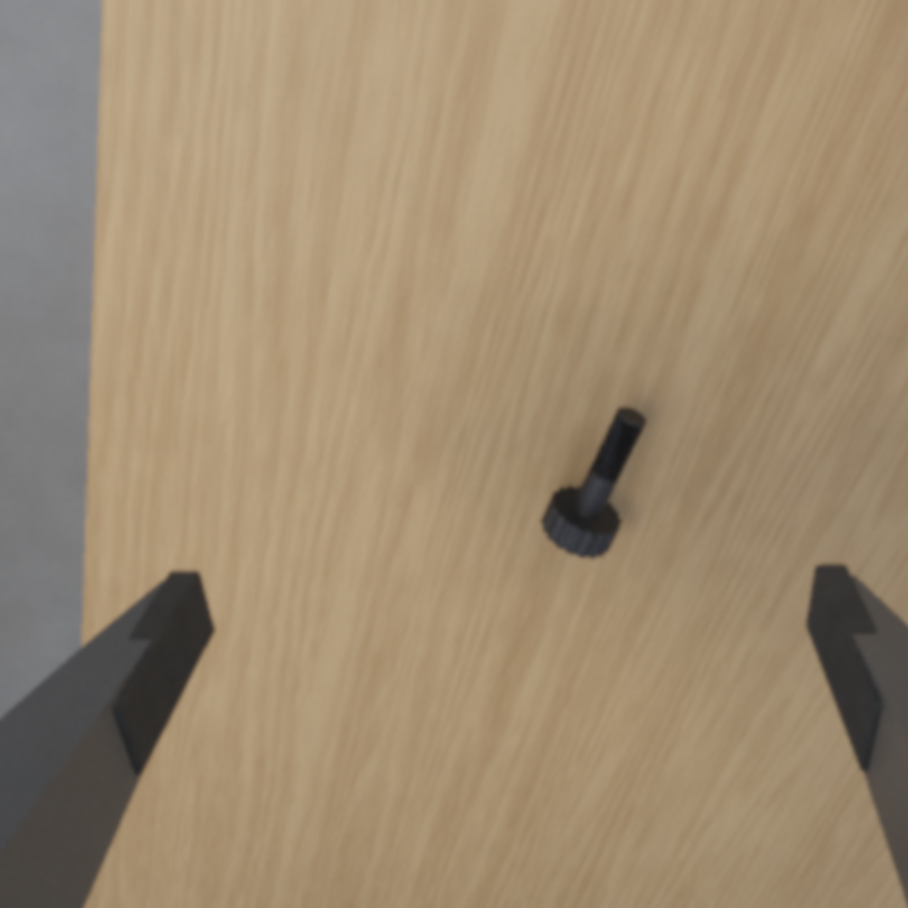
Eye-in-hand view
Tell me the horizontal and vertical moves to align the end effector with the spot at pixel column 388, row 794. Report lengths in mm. 59 mm left and 206 mm down
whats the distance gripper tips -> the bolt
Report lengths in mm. ~110 mm
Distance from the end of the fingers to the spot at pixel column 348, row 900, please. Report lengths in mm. ~311 mm
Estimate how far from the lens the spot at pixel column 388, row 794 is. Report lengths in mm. ~340 mm
